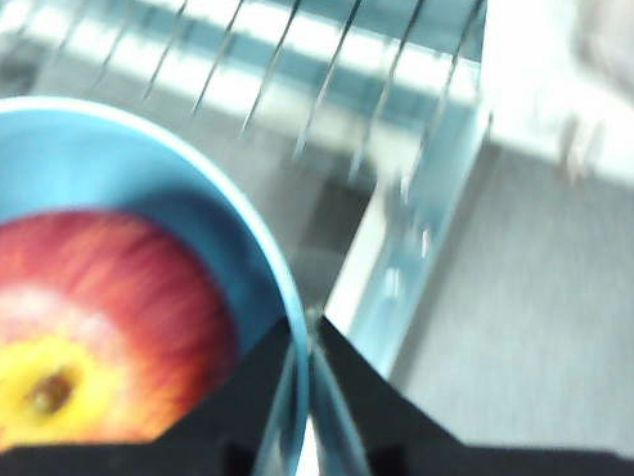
- Please tell me whether pixel x=76, y=394 or pixel x=520, y=55 is farther from the camera.
- Pixel x=520, y=55.
- Depth order question: does pixel x=484, y=169 come after pixel x=91, y=106 going away from the camera?
- Yes.
- So how far away from us is the blue bowl at x=167, y=182 in this picture?
- ~14.5 centimeters.
- What is the direct line distance between the blue bowl at x=167, y=182 and pixel x=76, y=394?
- ~5.3 centimeters.
